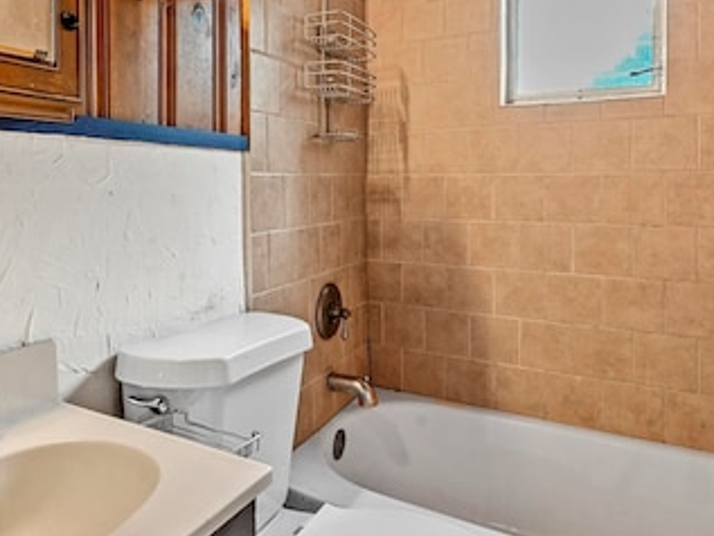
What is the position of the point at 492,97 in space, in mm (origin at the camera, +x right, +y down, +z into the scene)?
(452, -596, 2067)

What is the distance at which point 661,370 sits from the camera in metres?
2.02

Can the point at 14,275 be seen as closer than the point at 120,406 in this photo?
Yes

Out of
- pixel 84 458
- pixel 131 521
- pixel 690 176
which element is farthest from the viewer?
pixel 690 176

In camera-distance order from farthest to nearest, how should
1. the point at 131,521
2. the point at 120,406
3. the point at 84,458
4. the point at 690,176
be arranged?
the point at 690,176, the point at 120,406, the point at 84,458, the point at 131,521

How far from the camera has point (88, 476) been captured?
2.98ft

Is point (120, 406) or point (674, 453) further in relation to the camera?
point (674, 453)

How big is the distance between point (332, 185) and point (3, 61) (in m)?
1.24

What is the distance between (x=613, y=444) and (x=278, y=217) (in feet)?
4.12

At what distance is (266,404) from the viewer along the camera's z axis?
132cm

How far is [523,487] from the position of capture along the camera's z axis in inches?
83.6

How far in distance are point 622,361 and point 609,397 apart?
0.13m

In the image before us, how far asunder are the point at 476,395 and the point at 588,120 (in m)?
1.01

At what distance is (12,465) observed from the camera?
879 mm

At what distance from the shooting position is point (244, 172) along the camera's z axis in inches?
60.3

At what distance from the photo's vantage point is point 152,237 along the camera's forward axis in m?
1.25

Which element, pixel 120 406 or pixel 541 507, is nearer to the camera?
pixel 120 406

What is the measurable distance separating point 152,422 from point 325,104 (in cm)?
117

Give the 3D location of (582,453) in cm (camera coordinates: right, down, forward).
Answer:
(68, 56, 207)

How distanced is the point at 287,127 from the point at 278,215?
0.86ft

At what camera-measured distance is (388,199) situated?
228 centimetres

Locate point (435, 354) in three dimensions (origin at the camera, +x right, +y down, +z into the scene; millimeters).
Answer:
(267, 297, 2296)

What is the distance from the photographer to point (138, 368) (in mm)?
1141
